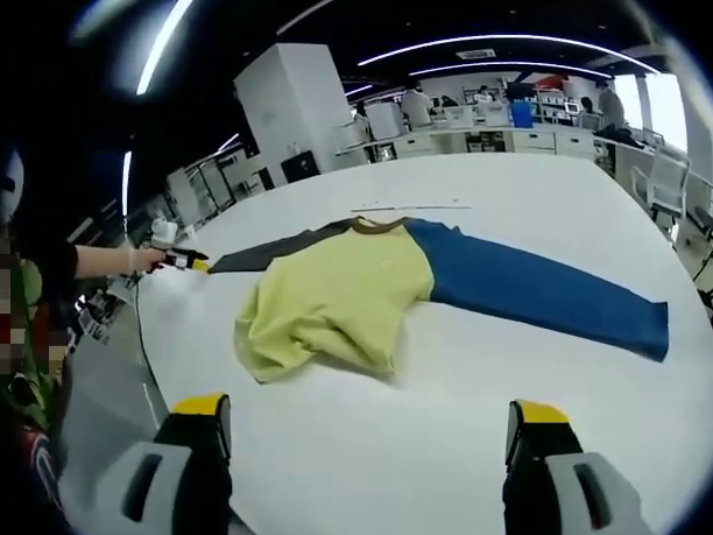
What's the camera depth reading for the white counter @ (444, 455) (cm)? 12.7 centimeters.
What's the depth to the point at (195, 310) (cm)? 45.1 centimeters.
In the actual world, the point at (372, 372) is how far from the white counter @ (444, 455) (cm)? 10.3 centimeters.
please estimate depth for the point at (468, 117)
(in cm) 177.5 centimeters.
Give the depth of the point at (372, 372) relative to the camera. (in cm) 21.2 centimeters.
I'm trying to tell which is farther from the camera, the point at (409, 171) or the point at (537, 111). The point at (537, 111).
